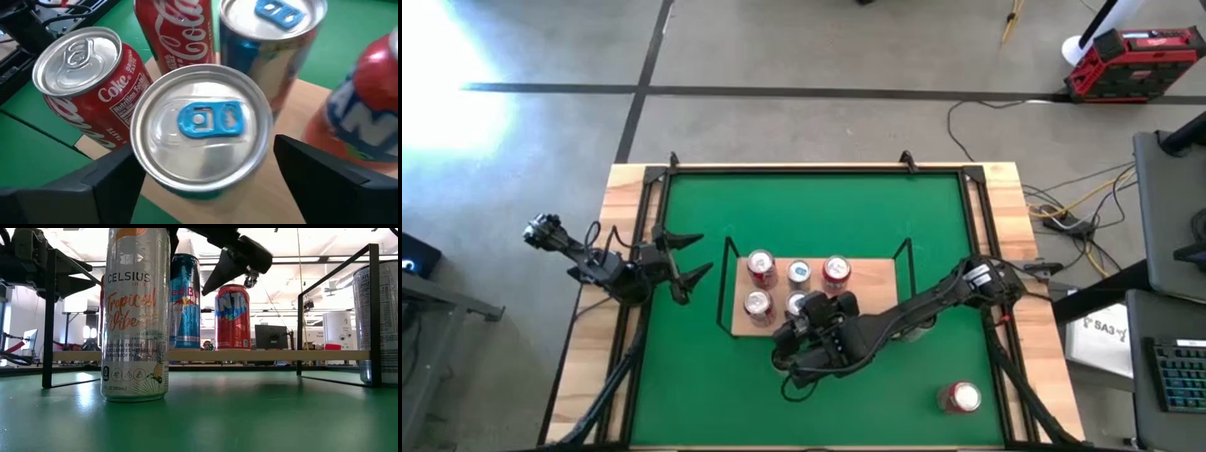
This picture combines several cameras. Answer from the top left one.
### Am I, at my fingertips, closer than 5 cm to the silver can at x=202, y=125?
yep

